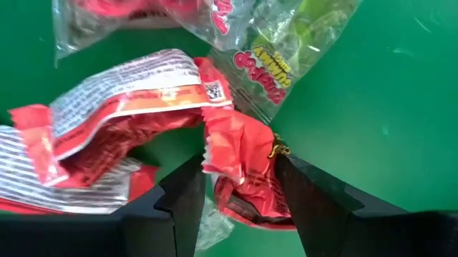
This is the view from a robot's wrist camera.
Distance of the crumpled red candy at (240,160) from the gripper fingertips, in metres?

0.023 m

